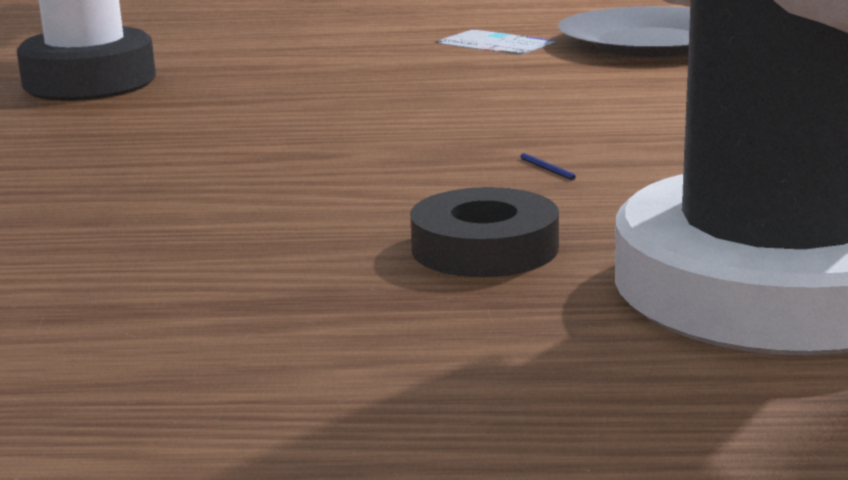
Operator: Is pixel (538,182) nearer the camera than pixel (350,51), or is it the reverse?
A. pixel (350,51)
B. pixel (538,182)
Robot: B. pixel (538,182)
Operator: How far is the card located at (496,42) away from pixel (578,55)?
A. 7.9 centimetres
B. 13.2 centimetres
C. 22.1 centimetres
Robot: A. 7.9 centimetres
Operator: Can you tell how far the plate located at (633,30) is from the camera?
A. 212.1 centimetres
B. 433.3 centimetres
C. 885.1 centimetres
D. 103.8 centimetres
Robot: D. 103.8 centimetres
